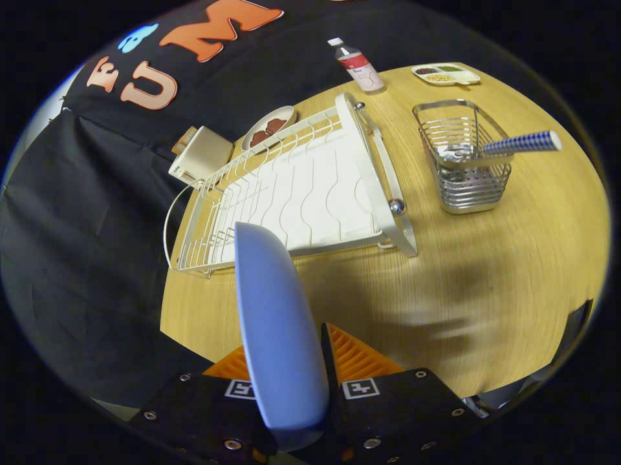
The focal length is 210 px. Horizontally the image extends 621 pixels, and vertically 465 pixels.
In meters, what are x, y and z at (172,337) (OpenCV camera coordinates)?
(-0.369, 0.321, 0.412)

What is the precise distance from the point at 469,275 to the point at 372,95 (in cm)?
44.4

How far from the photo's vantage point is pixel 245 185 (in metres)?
0.458

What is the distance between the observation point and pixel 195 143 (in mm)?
490

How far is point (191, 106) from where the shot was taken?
1.902 feet

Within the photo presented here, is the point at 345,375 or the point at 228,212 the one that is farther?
the point at 228,212

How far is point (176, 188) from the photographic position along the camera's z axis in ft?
2.944

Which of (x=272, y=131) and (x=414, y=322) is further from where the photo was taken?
(x=272, y=131)

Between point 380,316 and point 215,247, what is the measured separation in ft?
1.121

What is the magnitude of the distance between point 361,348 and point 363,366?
0.018 meters

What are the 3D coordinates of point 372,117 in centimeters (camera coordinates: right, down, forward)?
(11.9, -25.1, 33.6)

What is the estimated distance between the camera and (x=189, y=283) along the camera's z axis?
44.2cm

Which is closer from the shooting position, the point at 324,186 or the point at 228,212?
the point at 324,186

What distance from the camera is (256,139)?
1.714 ft

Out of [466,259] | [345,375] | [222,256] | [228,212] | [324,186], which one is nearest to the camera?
[345,375]

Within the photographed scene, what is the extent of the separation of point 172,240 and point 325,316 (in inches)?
39.39

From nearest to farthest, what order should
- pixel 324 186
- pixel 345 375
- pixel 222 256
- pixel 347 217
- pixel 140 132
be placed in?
pixel 345 375
pixel 347 217
pixel 324 186
pixel 222 256
pixel 140 132

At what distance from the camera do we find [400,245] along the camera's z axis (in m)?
0.161

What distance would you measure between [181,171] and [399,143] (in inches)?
21.30

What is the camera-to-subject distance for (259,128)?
0.560m

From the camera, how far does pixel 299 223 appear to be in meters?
0.311

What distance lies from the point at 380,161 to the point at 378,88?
0.252 metres

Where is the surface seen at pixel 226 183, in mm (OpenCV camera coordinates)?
(-217, -149, 512)
